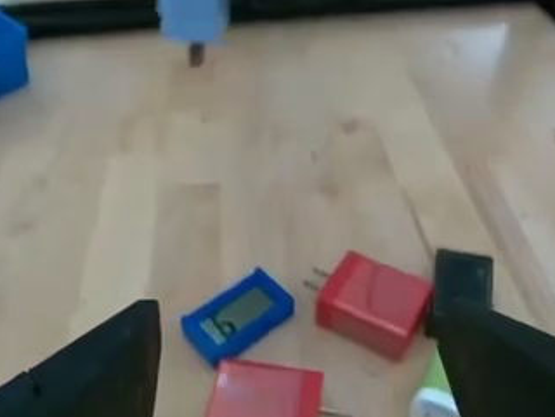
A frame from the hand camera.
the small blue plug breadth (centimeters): 3.6
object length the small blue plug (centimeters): 6.5
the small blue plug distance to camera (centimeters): 33.4
